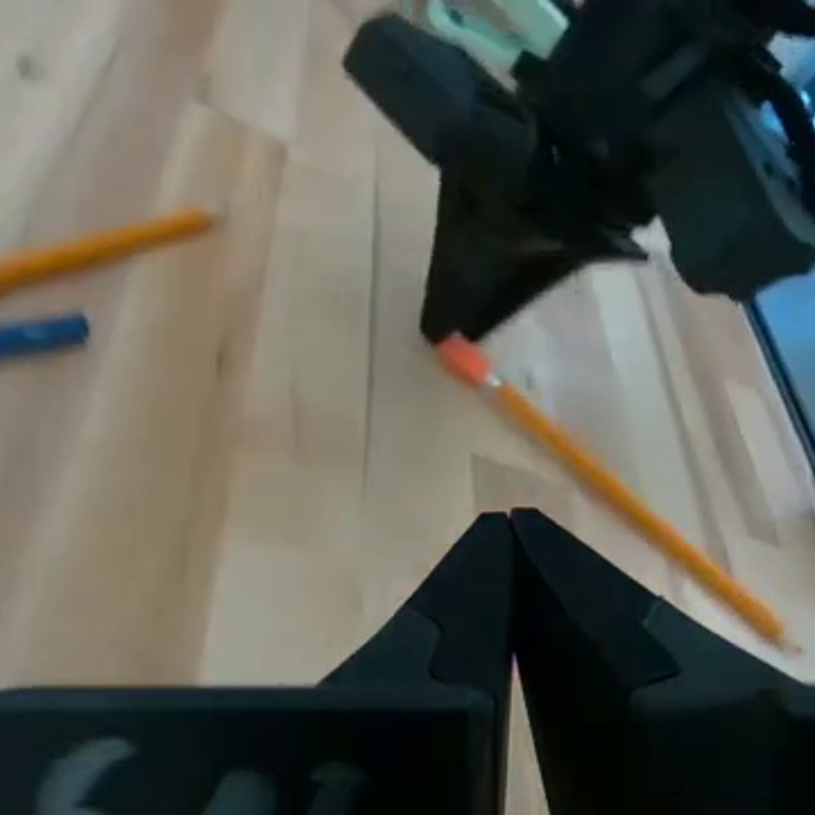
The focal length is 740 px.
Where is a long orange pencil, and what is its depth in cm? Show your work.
Pixel: (462, 358)
Endpoints: (444, 341), (793, 651)
Size in the image = √((793 − 444)² + (651 − 341)²) = 467 px
Real size ≈ 20.0 cm
Depth = focal length × real size ÷ size in the image = 740 × 20.0 ÷ 467 = 31.7 cm
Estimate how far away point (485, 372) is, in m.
0.31
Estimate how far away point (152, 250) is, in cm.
25.5
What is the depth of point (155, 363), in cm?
22.9
